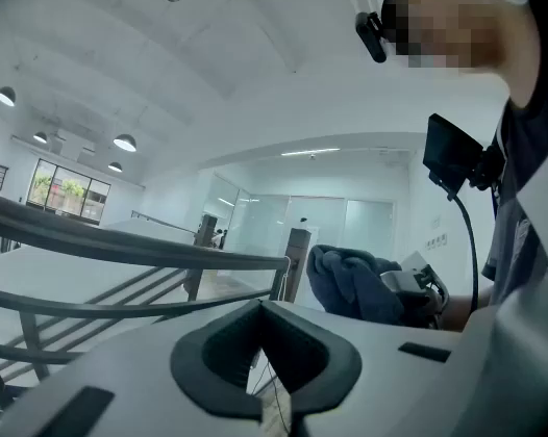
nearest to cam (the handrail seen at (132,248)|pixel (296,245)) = handrail seen at (132,248)
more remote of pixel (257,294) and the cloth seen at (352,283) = pixel (257,294)
